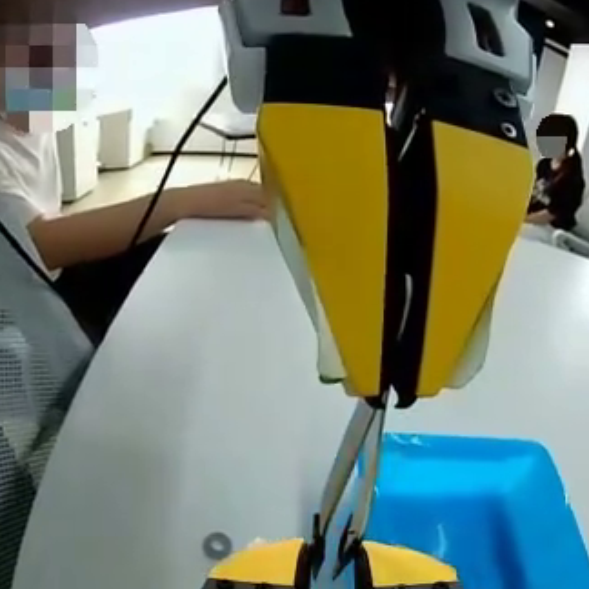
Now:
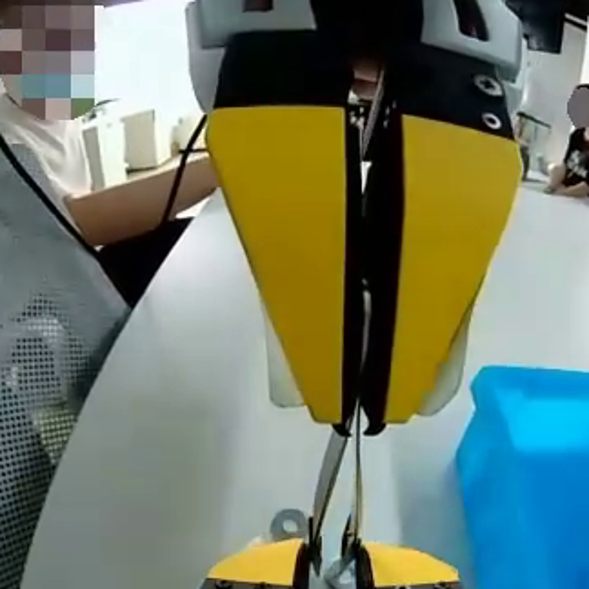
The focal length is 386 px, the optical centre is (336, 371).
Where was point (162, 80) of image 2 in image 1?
[147, 85]
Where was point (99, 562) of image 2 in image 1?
[70, 569]
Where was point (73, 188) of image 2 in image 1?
[43, 203]
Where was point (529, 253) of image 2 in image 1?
hidden
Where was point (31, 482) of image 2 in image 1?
[12, 507]
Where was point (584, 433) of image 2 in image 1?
[471, 483]
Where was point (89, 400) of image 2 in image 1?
[59, 434]
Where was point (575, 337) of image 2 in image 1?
[489, 387]
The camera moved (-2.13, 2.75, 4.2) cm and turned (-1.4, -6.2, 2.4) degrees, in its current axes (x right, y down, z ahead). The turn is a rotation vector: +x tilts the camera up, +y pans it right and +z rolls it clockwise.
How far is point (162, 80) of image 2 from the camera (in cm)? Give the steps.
Same point in image 1: (147, 85)
Lens distortion: too large to triangulate
Depth: about 292.2 cm
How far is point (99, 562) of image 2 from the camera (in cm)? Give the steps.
Same point in image 1: (70, 569)
Lens distortion: too large to triangulate
Depth: about 12.5 cm
